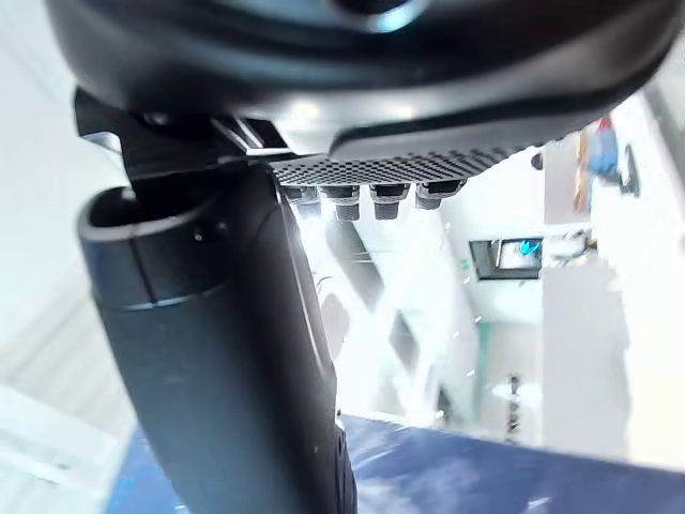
Input: Looking at this photo, what's the depth of the surface at [428, 170]?
Output: Approx. 3.4 inches.
Input: Find the distance between the surface at [94, 91] and the camera.
Output: Approx. 1.8 inches.
Input: Can you tell how far the surface at [283, 351] is from the camera?
Output: Approx. 2.4 inches.
